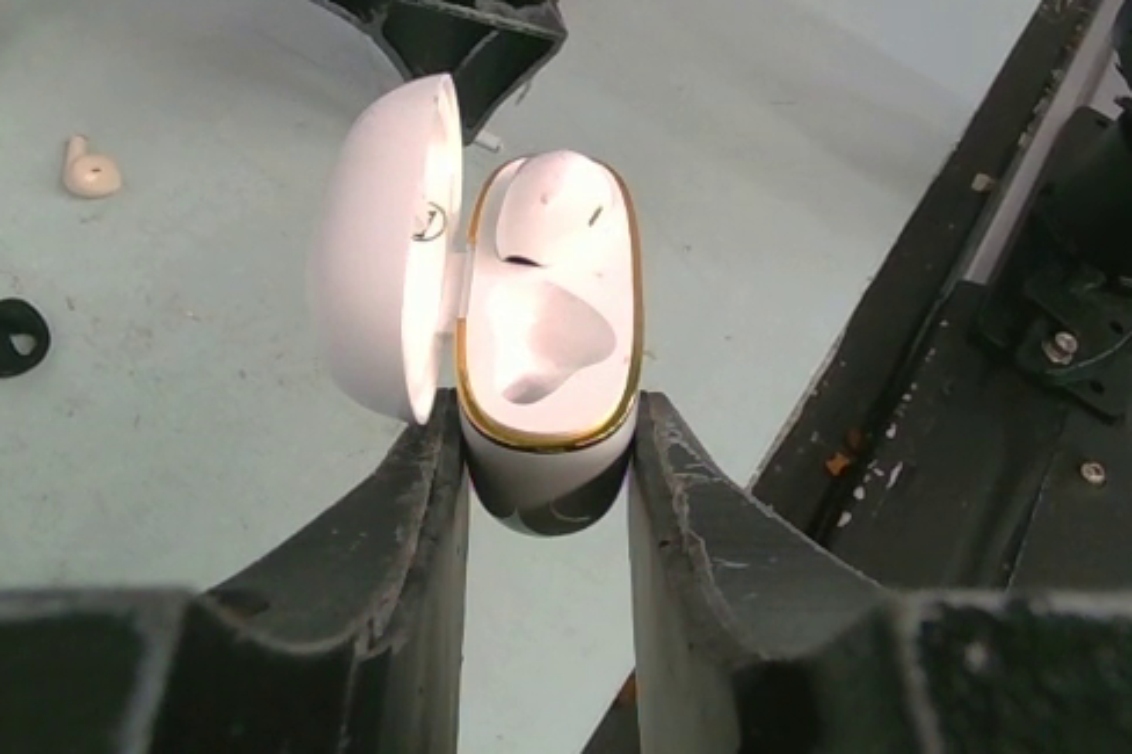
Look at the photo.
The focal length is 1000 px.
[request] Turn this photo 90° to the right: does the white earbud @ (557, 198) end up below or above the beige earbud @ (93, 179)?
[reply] Below
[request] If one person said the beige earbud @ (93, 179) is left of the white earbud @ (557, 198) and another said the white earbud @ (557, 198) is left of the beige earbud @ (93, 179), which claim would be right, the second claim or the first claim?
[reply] The first claim
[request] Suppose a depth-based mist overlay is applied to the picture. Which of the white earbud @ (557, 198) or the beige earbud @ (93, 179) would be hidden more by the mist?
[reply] The beige earbud
